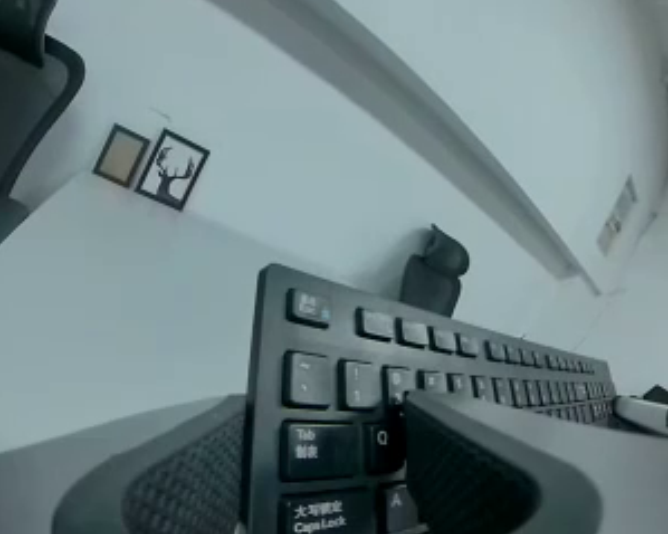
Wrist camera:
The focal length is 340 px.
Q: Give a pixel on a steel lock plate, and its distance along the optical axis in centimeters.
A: can't see any steel lock plate
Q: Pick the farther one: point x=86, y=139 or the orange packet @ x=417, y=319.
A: no orange packet visible
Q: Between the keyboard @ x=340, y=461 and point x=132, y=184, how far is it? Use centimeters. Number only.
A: 90.8
